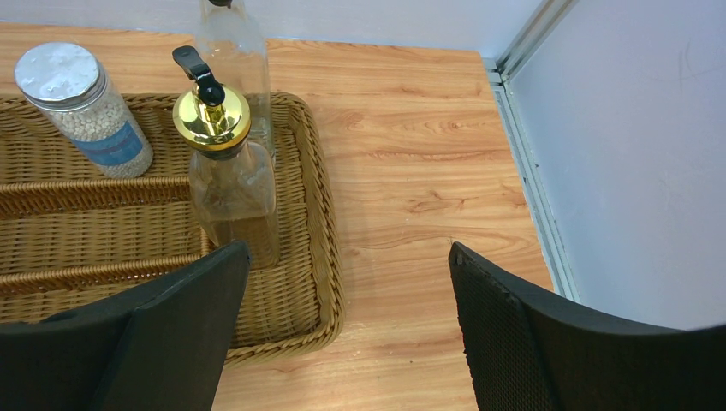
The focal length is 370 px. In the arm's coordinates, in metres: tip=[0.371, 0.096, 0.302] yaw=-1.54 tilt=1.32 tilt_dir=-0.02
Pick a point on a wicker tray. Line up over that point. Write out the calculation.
Wicker tray: pixel (99, 233)
Spot straight below the gripper: (306, 331)
Gap right in the picture ≈ -0.225 m
Gap up in the picture ≈ 0.093 m
Picture right, in the arm's axes = (cos(yaw), sin(yaw)) = (cos(-1.54), sin(-1.54)) = (0.031, -1.000)
Picture up, in the arm's axes = (-sin(yaw), cos(yaw)) = (1.000, 0.031)
Move = gap right * picture right + gap up * picture up = -0.225 * (0.031, -1.000) + 0.093 * (1.000, 0.031) = (0.086, 0.228) m
Goal = tip + move = (0.371, 0.096) + (0.086, 0.228) = (0.457, 0.324) m
Length of the move = sqrt(0.086^2 + 0.228^2) = 0.244 m
Lined up before moving (within 0.02 m)? 0.244 >= 0.02, so no
